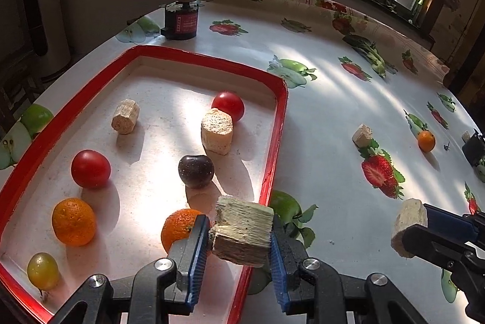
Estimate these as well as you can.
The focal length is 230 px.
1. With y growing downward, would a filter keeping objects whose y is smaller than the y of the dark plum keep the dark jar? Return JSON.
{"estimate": "yes"}
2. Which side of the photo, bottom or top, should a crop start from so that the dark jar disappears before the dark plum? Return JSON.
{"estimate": "top"}
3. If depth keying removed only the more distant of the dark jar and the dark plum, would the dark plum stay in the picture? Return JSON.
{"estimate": "yes"}
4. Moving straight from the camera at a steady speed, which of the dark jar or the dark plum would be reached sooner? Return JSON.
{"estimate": "the dark plum"}
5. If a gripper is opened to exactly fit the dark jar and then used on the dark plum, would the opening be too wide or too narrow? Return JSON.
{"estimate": "too wide"}
